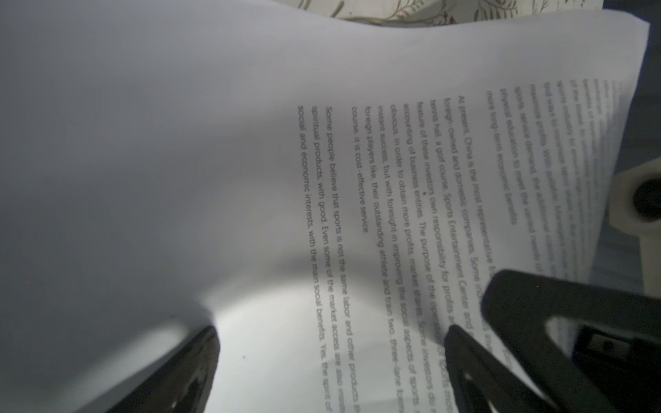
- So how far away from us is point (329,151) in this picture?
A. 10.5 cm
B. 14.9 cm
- A
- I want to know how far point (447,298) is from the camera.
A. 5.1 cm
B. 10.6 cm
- B
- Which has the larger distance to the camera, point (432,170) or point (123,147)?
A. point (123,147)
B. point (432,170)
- B
